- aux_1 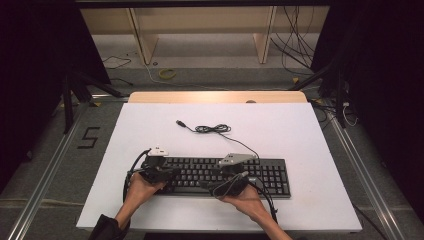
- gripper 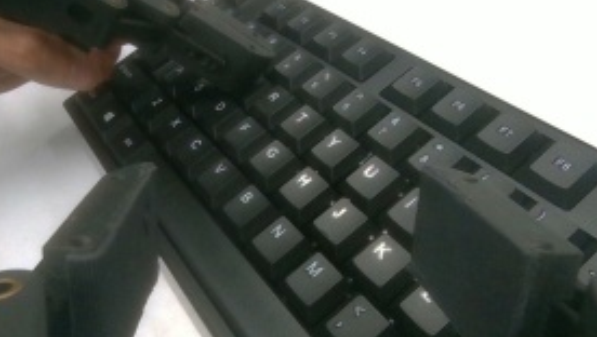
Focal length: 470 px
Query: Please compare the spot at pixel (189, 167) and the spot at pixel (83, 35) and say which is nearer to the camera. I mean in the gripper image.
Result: the spot at pixel (83, 35)
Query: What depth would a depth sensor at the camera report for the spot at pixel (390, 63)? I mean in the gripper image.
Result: approx. 19.7 cm
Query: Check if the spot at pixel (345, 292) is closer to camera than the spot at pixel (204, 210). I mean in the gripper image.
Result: yes
